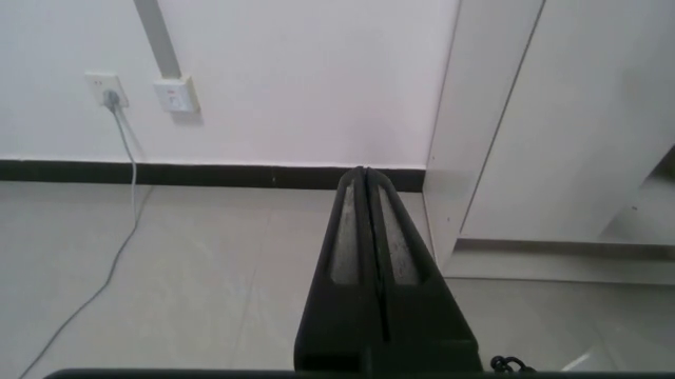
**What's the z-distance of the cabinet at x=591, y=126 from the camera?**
about 412 millimetres

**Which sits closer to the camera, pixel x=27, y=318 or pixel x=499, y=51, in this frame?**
pixel x=499, y=51

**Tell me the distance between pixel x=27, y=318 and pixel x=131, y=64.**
about 457 millimetres

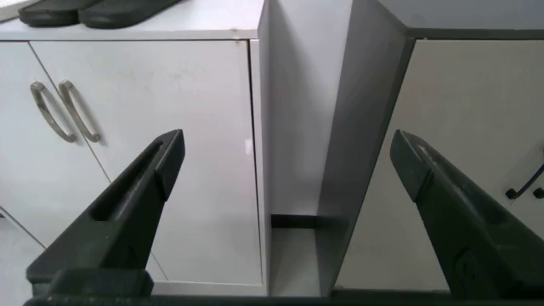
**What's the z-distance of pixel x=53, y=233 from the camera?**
about 576 millimetres

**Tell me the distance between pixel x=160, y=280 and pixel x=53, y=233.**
about 291 millimetres

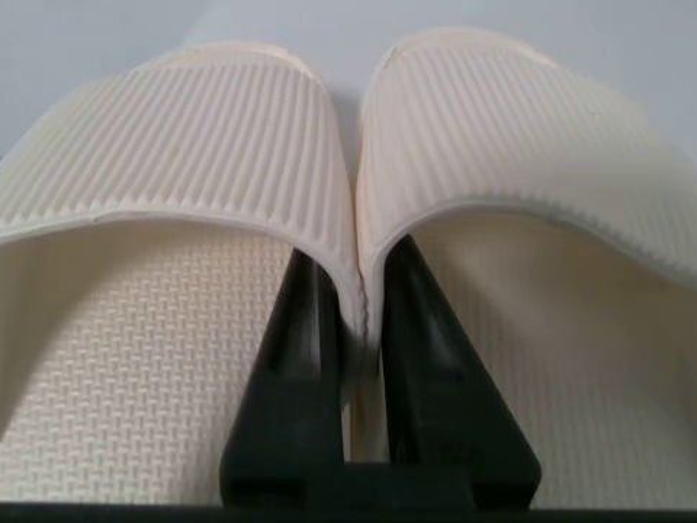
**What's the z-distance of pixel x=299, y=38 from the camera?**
about 244 millimetres

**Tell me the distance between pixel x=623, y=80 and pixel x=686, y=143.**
about 50 millimetres

